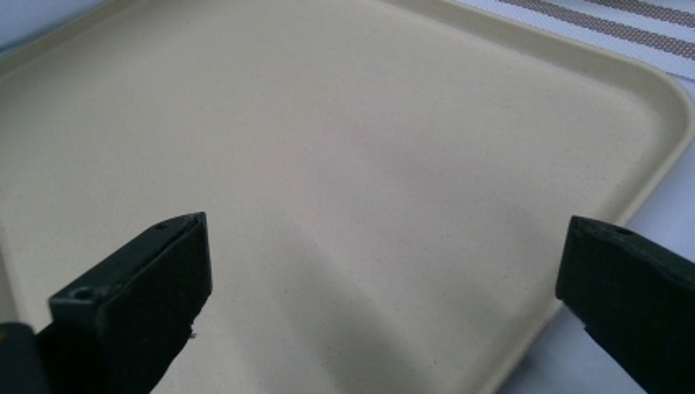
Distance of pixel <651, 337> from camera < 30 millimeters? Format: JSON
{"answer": false}
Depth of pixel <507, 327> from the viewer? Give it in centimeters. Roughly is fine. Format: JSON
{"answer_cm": 12}
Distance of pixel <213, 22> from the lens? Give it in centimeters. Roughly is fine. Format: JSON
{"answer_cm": 26}
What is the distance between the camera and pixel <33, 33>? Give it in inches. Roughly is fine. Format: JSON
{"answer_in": 11}
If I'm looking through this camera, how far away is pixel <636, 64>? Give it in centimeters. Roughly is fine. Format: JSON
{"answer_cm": 15}
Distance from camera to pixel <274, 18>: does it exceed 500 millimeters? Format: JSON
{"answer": false}
